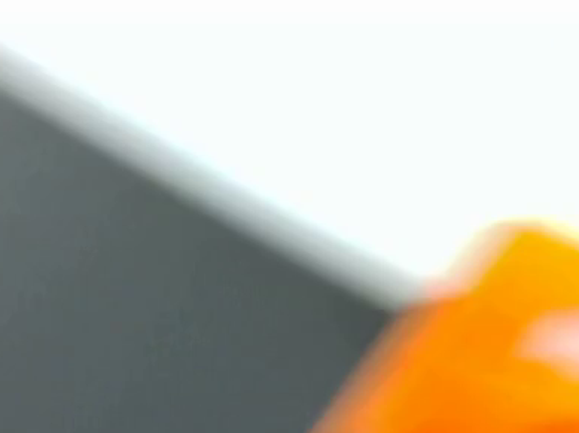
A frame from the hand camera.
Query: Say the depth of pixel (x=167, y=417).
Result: Roughly 46.3 cm.
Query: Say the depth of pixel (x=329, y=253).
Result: Roughly 57.6 cm.
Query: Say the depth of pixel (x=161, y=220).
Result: Roughly 58.3 cm.
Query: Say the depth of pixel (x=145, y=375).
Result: Roughly 48.4 cm.
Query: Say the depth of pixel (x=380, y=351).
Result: Roughly 51.3 cm.
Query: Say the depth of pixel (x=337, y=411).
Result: Roughly 47.6 cm.
